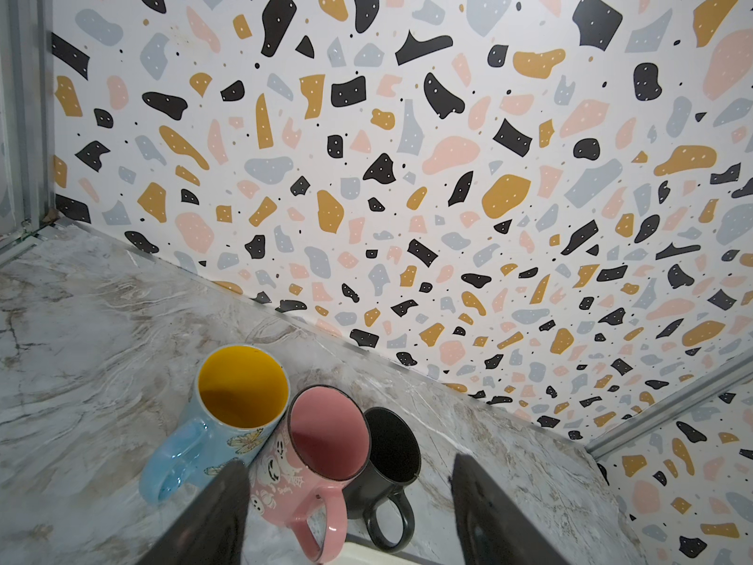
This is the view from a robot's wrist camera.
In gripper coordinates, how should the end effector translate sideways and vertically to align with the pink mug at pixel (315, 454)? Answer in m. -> Left by 0.039 m, down by 0.225 m.
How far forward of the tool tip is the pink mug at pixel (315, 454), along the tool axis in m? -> 0.189 m.
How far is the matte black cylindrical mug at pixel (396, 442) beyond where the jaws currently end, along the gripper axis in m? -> 0.204 m.
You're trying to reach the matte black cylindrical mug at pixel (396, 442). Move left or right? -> Right.
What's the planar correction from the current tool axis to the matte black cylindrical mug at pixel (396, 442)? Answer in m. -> Right by 0.057 m, down by 0.227 m.
